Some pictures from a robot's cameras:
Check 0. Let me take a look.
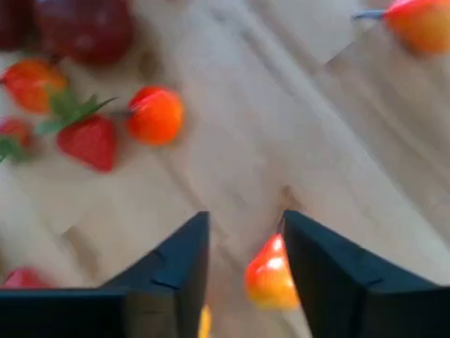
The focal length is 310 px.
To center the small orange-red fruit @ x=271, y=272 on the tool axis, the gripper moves 13 mm right and 41 mm down.
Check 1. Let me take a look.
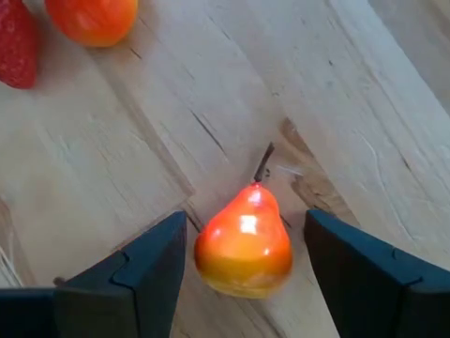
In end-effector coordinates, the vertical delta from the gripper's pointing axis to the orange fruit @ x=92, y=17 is 68 mm up.
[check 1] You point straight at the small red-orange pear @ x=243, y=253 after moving 4 mm left and 2 mm down.
